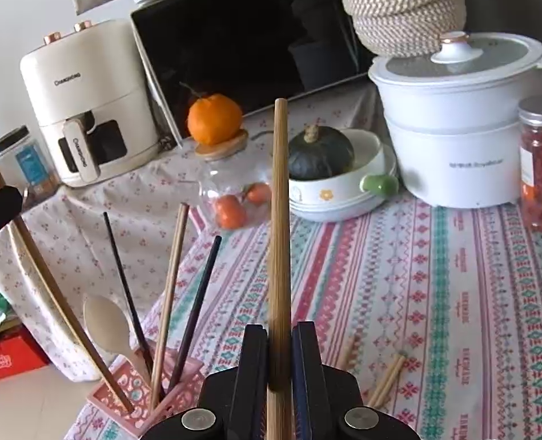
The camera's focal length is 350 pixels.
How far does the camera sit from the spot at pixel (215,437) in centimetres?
7.3

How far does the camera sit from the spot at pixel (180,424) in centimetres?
7.4

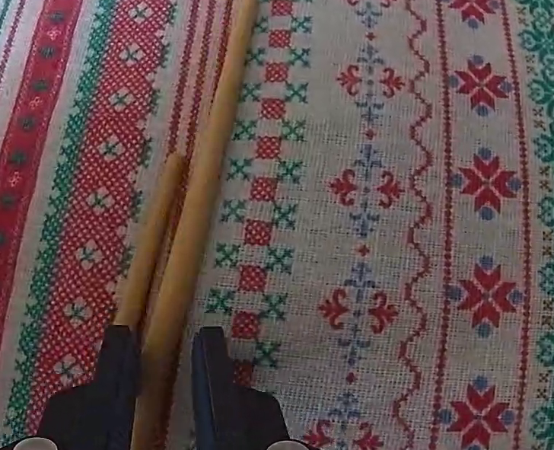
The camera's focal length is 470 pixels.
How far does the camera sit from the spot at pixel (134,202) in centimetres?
13.6

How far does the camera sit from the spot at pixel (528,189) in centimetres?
13.4

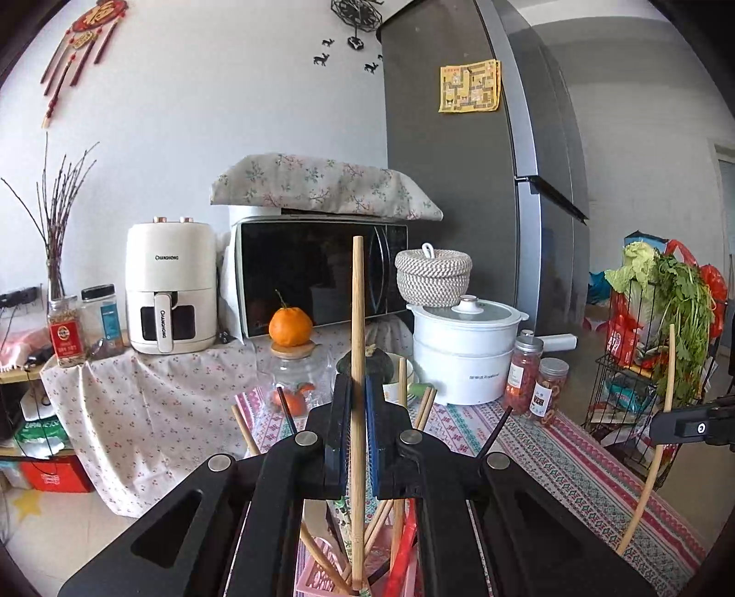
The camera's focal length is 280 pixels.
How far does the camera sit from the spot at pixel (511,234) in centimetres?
68.2

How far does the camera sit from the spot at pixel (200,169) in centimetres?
69.4

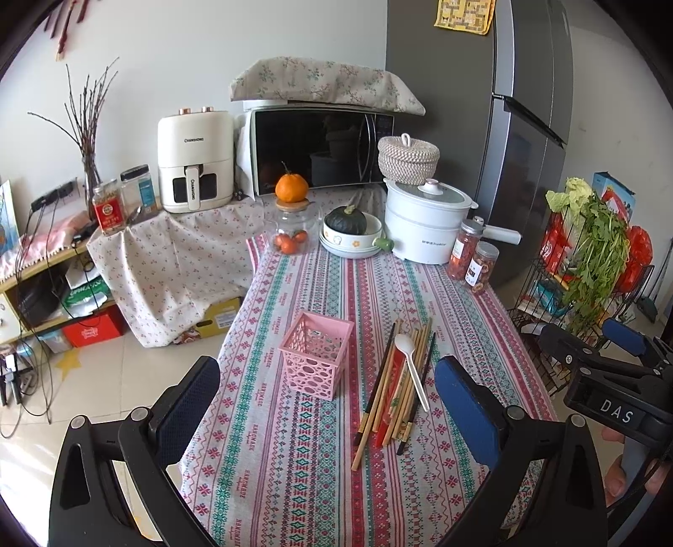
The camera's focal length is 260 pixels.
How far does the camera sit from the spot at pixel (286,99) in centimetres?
53.9

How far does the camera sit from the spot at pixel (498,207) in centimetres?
69.6

